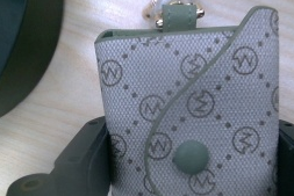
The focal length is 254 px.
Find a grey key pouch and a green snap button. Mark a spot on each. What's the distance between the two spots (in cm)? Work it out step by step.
Grey key pouch: pixel (192, 123), depth ≈ 7.8 cm
Green snap button: pixel (192, 155), depth ≈ 7.8 cm
Gap across the image ≈ 1.0 cm
Depth gap = 7.8 - 7.8 = 0.0 cm
Distance = sqrt(gap across the image^2 + depth gap^2) = sqrt(1.0^2 + 0.0^2) = 1.0 cm
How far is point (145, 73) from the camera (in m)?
0.08
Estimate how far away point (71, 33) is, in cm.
13.4
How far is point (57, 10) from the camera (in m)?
0.13
